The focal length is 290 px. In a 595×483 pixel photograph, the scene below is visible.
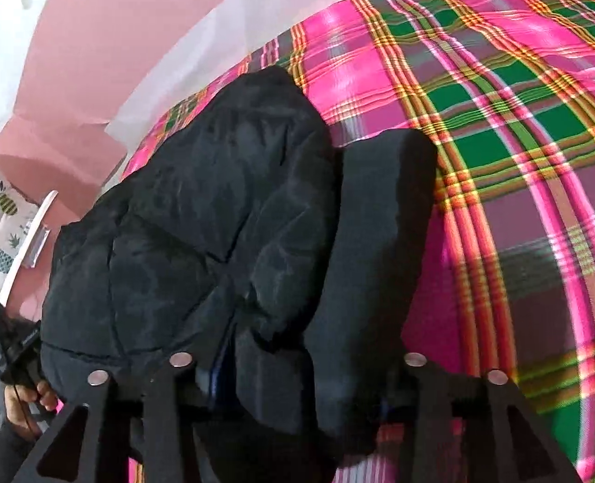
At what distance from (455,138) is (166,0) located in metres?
0.679

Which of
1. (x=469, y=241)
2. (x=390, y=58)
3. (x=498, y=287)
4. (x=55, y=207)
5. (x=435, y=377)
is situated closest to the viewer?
(x=435, y=377)

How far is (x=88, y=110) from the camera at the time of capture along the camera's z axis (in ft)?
2.316

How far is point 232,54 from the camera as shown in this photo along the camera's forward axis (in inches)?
22.52

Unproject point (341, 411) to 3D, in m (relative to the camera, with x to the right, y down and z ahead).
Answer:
(0.014, 0.054, 0.080)

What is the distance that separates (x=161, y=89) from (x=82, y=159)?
58.2 cm

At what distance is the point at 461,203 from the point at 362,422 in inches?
5.73

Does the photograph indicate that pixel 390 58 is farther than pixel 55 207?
No

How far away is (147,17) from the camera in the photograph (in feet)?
1.534

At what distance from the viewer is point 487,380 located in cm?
6.5

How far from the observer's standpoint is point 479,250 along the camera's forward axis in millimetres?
144

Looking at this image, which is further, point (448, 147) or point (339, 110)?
point (339, 110)

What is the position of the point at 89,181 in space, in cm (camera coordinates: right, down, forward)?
(-92.9, -25.9, 102.5)

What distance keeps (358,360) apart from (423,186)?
0.090 meters

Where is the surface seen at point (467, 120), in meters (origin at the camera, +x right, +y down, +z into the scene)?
(0.138, -0.097, 0.190)

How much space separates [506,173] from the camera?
0.151 m

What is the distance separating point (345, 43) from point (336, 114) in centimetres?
17.4

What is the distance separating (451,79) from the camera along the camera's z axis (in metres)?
0.220

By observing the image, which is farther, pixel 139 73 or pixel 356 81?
pixel 139 73

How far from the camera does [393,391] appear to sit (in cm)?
7.3

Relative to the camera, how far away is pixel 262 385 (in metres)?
0.089

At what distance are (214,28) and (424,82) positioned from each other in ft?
1.751

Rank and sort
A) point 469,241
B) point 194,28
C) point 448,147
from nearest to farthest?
1. point 469,241
2. point 448,147
3. point 194,28
